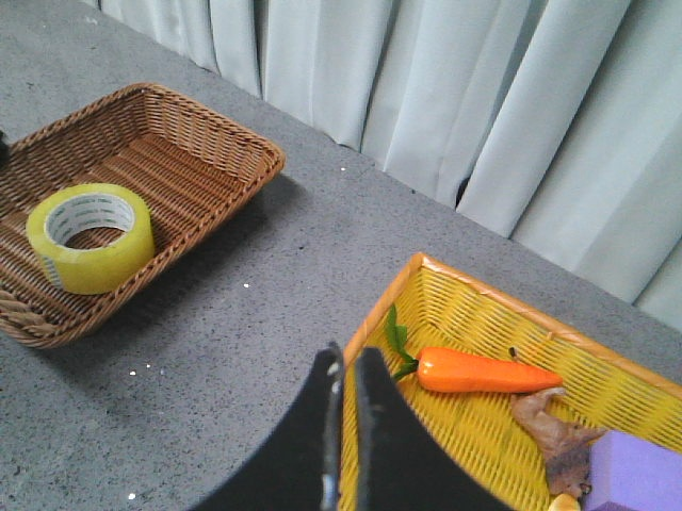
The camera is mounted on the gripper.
(1) whether the spot at (31, 276) is farther from the viewer than the spot at (490, 214)
Solution: no
(2) whether the spot at (512, 267) is farther from the viewer than the spot at (144, 225)
Solution: yes
(3) whether the spot at (306, 190) is farther from the viewer than the spot at (50, 326)
Solution: yes
(4) Kindly provide the distance between the spot at (144, 225) and the spot at (512, 267). Round it. Spell it out.
Solution: forty-two centimetres
(5) What's the camera's distance to the spot at (22, 208)? Round it. Spell it out.
Solution: fifty-eight centimetres
(6) Could you work out the distance between the spot at (50, 326) and the spot at (306, 190)? Round it. Spell it out.
Solution: thirty-three centimetres
(7) Work out how far the spot at (31, 276) is from the spot at (22, 208). Round it. Spell it out.
Solution: ten centimetres
